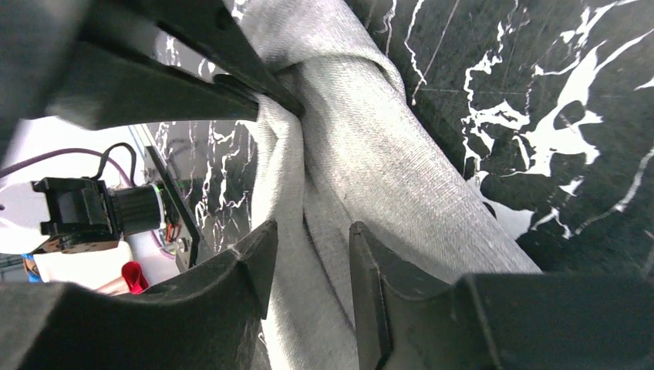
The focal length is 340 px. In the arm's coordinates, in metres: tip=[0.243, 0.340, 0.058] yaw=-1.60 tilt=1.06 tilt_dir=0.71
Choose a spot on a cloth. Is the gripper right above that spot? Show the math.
Cloth: pixel (355, 166)
Spot straight below the gripper: (354, 217)
Offset right in the image ~ 0.003 m
Offset up in the image ~ 0.026 m
Image right, in the arm's axes = (cos(yaw), sin(yaw)) = (cos(-1.60), sin(-1.60)) = (-0.029, -1.000)
Image up, in the arm's axes = (-sin(yaw), cos(yaw)) = (1.000, -0.029)
Move = offset right * image right + offset up * image up = 0.003 * (-0.029, -1.000) + 0.026 * (1.000, -0.029) = (0.026, -0.004) m
Goal = tip + move = (0.243, 0.340) + (0.026, -0.004) = (0.269, 0.336) m
Distance to move = sqrt(0.026**2 + (-0.004)**2) = 0.026 m
Lined up (within 0.02 m)? 0.026 >= 0.02, so no
